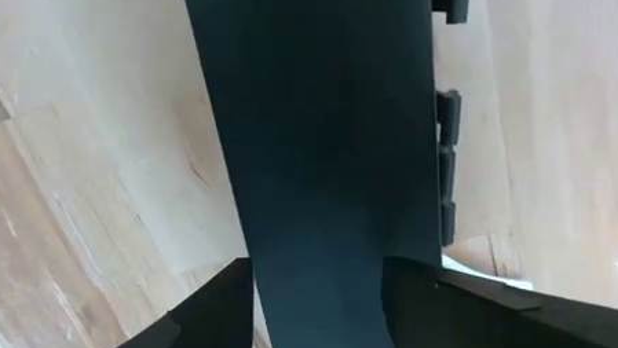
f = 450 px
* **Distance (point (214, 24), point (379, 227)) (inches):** 2
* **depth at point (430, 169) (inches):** 4
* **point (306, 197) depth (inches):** 4
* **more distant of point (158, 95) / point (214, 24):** point (158, 95)
